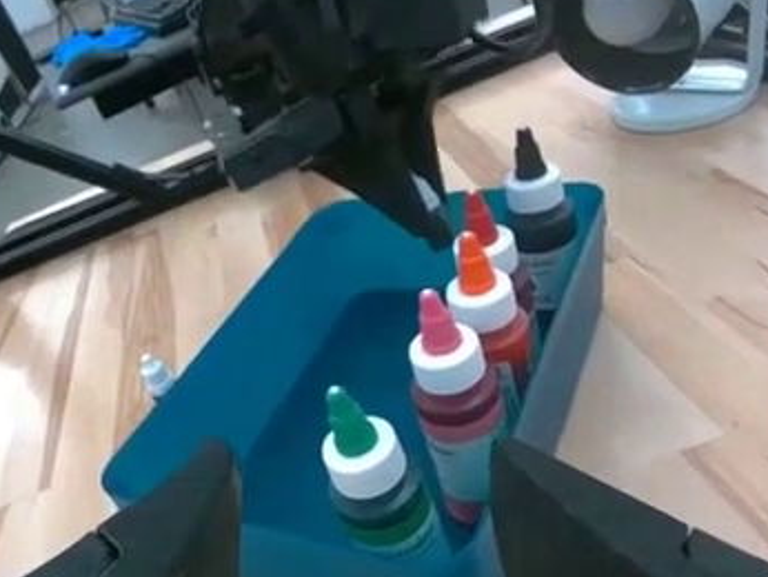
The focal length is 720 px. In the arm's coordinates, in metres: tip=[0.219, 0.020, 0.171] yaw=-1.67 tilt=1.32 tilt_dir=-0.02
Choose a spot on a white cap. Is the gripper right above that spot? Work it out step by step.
White cap: pixel (367, 473)
Where the gripper would land: below the image
Offset right in the image: about -0.019 m
Offset up in the image: about 0.097 m
Image right, in the arm's axes = (cos(yaw), sin(yaw)) = (cos(-1.67), sin(-1.67)) = (-0.099, -0.995)
Image up, in the arm's axes = (-sin(yaw), cos(yaw)) = (0.995, -0.099)
Move = offset right * image right + offset up * image up = -0.019 * (-0.099, -0.995) + 0.097 * (0.995, -0.099) = (0.098, 0.009) m
Goal = tip + move = (0.219, 0.020) + (0.098, 0.009) = (0.317, 0.029) m
Distance to move = sqrt(0.098^2 + 0.009^2) = 0.098 m
Lined up (within 0.02 m)? 0.098 >= 0.02, so no
